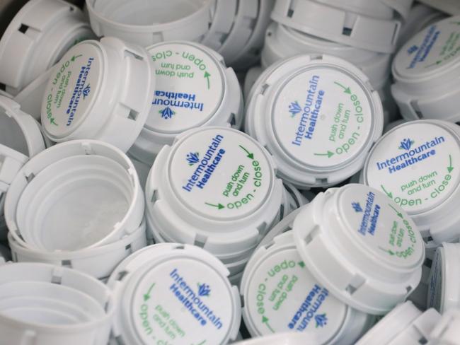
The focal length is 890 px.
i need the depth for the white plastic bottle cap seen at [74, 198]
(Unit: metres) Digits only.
0.27

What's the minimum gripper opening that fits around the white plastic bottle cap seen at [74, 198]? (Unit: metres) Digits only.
0.04

